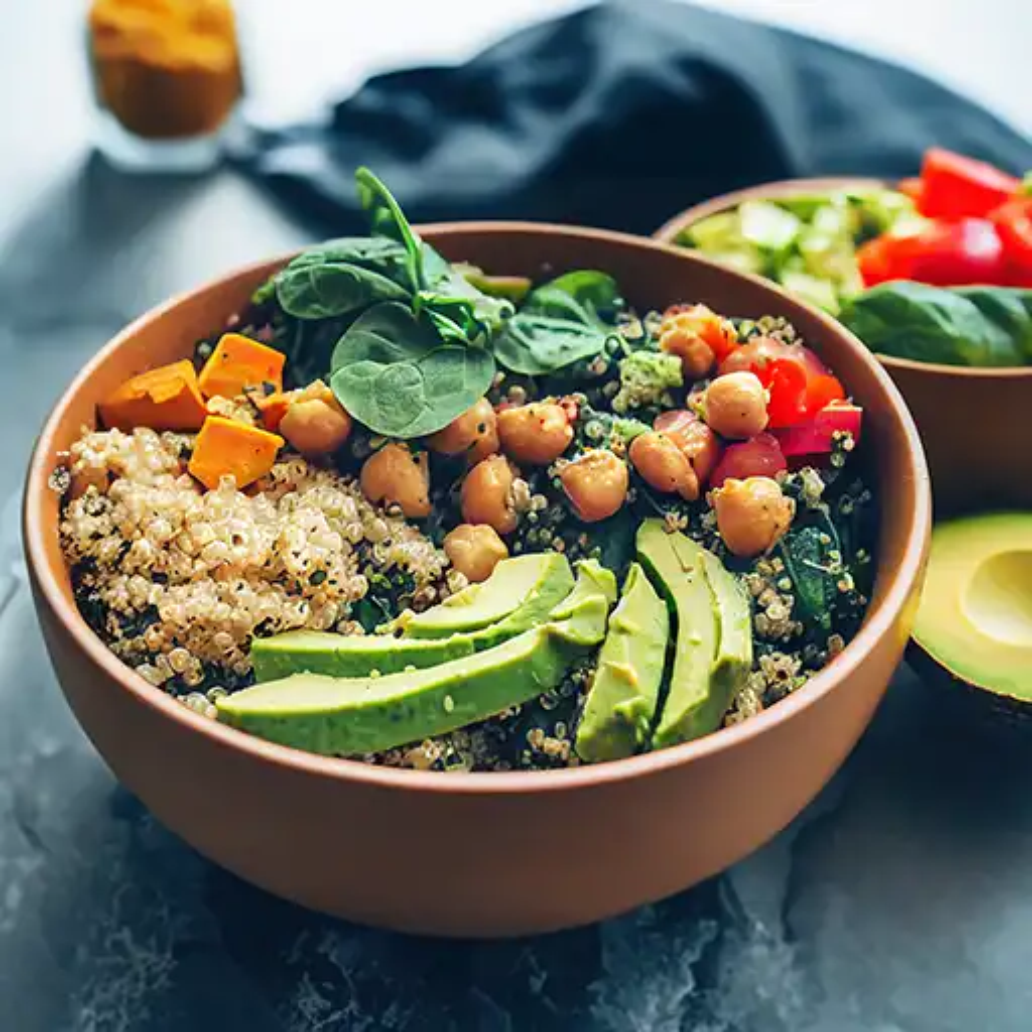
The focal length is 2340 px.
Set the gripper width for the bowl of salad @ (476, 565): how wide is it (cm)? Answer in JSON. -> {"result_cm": 17.1}
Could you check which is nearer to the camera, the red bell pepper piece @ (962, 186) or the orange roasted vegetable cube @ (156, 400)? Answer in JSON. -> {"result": "orange roasted vegetable cube"}
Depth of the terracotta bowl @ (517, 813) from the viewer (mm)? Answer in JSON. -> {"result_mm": 405}
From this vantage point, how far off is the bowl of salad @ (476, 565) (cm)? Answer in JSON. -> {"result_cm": 45.1}
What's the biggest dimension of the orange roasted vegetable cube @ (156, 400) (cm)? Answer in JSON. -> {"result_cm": 2.1}
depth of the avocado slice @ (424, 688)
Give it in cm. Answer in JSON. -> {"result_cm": 41.5}
